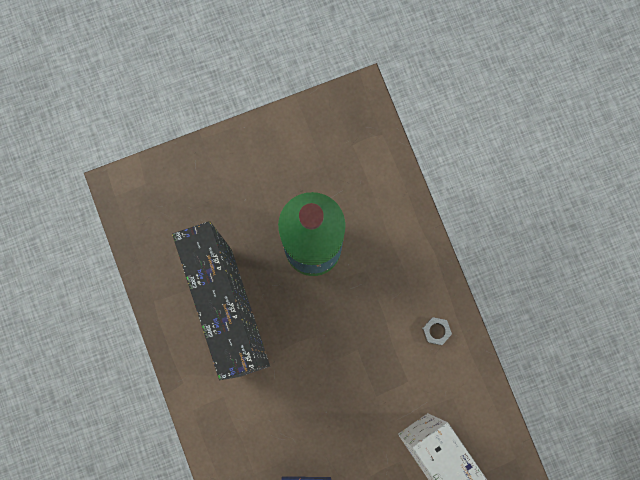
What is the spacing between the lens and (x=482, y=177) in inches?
89.65

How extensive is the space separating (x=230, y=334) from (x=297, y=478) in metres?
0.335

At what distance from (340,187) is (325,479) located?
1.468ft

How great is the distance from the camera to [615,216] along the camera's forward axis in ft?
7.425

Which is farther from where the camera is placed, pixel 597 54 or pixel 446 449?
pixel 597 54

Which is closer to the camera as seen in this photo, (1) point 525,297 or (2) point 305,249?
(2) point 305,249

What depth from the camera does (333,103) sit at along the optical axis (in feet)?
4.661

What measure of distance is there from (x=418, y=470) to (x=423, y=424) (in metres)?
0.114

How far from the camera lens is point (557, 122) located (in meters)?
2.297

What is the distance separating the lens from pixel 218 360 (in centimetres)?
109.0

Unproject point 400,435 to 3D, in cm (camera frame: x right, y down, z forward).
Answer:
(11.9, 29.0, 131.3)

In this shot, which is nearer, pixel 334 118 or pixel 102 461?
pixel 334 118

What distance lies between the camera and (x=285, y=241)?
3.770 ft

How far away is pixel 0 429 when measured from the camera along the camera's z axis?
2.189 m

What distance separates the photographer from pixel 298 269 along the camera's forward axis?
1339 millimetres

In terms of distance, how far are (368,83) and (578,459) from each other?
4.026 feet

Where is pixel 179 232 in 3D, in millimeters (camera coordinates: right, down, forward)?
(-176, -9, 1112)

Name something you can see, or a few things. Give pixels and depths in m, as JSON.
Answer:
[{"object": "box", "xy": [220, 301], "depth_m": 1.100}]
